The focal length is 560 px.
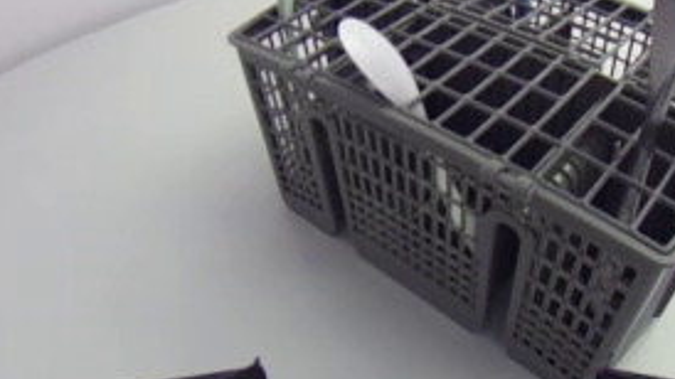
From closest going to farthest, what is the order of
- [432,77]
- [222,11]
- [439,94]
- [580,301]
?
[580,301] → [439,94] → [432,77] → [222,11]

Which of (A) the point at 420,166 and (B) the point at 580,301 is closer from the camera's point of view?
(B) the point at 580,301

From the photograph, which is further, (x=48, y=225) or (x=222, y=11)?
(x=222, y=11)

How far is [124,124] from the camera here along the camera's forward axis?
431mm

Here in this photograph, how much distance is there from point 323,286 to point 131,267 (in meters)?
0.124

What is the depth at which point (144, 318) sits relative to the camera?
0.980 ft

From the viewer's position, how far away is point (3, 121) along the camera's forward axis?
1.572 feet

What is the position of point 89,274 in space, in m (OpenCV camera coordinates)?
(-0.159, 0.050, 0.328)

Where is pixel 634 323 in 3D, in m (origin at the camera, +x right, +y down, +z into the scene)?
(0.104, 0.047, 0.173)

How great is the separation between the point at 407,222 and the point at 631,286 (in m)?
0.108

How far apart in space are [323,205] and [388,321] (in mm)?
71

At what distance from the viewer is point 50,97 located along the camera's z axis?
0.490 meters

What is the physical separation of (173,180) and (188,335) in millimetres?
125

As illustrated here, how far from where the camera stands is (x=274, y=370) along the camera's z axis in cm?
26.5

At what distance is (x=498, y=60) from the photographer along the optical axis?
23.1cm

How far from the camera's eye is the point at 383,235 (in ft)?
0.889

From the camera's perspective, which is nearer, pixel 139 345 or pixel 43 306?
pixel 139 345

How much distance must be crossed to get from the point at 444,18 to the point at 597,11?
0.258 ft

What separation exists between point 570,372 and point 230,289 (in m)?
0.184

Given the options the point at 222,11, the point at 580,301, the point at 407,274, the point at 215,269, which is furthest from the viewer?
the point at 222,11

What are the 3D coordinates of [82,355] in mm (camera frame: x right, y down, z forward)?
(-149, 90, 287)

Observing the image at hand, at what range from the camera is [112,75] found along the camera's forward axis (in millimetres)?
492

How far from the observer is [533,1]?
0.255m
